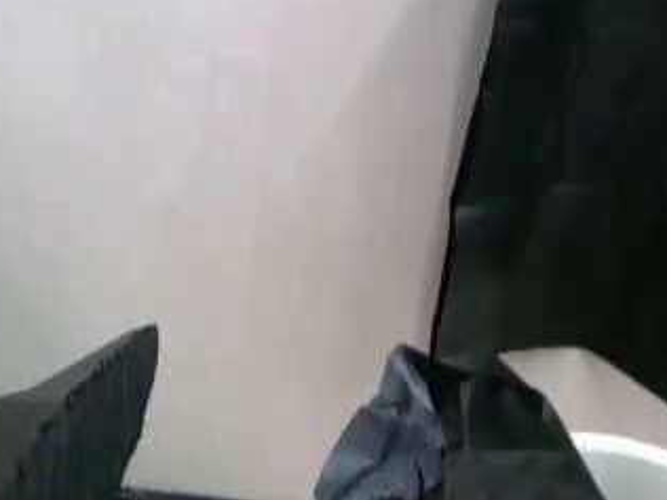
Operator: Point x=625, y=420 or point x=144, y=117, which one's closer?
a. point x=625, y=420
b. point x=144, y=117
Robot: b
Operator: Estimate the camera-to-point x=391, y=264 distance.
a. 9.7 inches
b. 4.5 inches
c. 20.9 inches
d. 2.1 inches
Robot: c
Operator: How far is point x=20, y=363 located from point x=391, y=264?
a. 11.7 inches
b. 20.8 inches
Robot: a
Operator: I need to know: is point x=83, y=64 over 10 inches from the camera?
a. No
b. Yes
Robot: b
